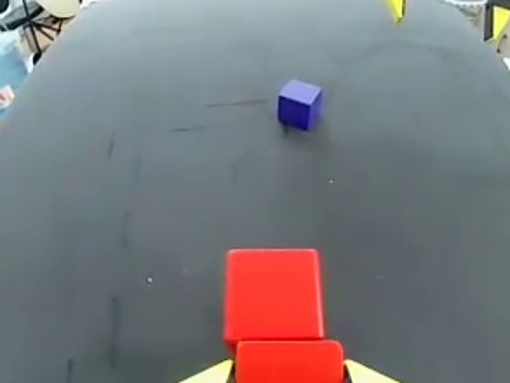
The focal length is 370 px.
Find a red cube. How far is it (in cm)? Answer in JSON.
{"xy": [274, 284], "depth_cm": 11.5}
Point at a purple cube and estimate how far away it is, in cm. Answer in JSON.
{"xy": [300, 98], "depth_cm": 30.3}
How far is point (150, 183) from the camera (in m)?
0.285
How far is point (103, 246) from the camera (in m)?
0.252
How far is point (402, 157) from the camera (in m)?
0.314
